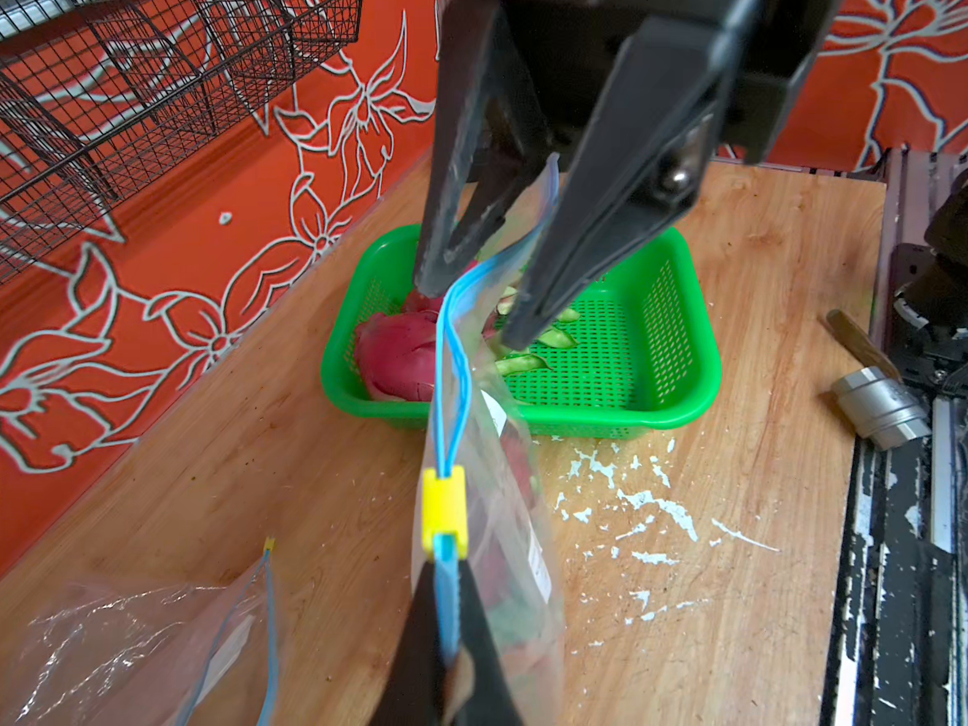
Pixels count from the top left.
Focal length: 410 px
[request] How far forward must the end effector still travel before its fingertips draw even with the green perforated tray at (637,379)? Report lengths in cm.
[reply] The approach depth from the fingertips to the green perforated tray at (637,379) is about 33.0 centimetres.
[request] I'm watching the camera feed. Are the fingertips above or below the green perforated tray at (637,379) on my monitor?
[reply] In the photo, the fingertips are below the green perforated tray at (637,379).
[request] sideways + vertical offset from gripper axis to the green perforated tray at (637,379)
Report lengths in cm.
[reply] The sideways and vertical offset from the gripper's axis to the green perforated tray at (637,379) is 21.6 centimetres to the right and 15.0 centimetres down.
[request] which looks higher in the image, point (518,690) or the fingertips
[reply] The fingertips are higher in the image.
